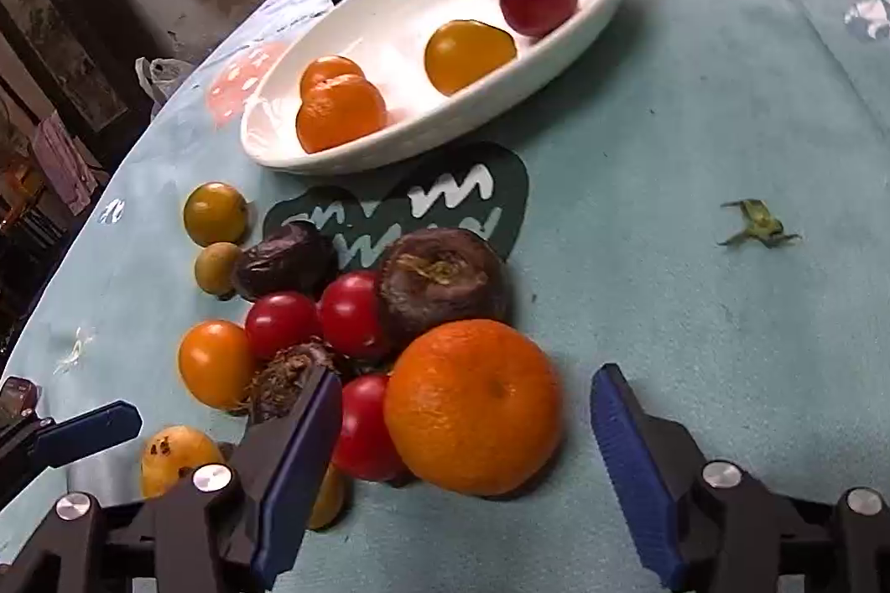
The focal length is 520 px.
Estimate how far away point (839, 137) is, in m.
0.139
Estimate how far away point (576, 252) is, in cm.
16.6
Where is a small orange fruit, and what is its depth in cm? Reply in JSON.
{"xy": [474, 395], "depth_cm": 11.2}
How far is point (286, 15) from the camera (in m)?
0.571
